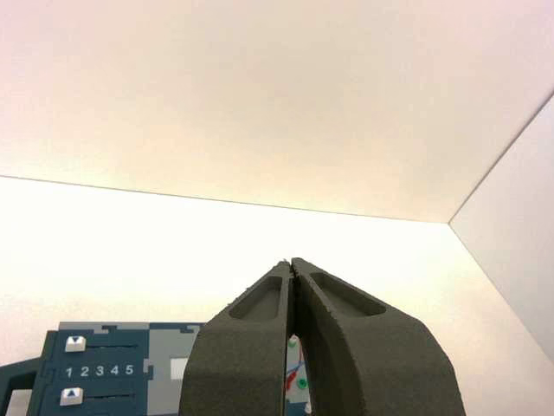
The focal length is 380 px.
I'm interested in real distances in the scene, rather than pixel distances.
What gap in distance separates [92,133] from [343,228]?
558 mm

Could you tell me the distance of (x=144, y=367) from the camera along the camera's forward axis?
1.356 feet

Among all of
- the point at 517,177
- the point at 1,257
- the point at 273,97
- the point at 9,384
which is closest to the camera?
the point at 9,384

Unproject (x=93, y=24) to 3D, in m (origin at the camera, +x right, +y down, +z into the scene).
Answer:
(-0.272, -0.271, 0.543)

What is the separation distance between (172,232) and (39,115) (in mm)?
298

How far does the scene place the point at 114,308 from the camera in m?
0.549

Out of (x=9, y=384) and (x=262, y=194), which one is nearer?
(x=9, y=384)

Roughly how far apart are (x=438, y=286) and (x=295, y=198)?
367 millimetres

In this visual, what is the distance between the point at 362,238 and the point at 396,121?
0.888 feet

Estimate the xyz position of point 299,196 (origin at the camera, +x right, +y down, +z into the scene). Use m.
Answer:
(0.049, -0.026, 0.851)

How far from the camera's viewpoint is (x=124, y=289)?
578mm

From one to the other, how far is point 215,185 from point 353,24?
0.395 m

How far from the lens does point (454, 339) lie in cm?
72.6

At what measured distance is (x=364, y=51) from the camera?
26.03 inches

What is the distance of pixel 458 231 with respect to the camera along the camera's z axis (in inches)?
39.27

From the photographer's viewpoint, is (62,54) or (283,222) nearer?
(62,54)

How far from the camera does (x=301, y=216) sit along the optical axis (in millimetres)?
861

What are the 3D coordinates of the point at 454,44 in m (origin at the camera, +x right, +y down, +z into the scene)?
(0.323, -0.297, 0.688)

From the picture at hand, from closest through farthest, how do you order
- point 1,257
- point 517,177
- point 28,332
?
1. point 28,332
2. point 1,257
3. point 517,177

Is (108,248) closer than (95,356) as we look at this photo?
No

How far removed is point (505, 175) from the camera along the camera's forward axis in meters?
0.882

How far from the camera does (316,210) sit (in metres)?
0.892

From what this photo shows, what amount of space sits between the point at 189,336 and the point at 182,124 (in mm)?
385
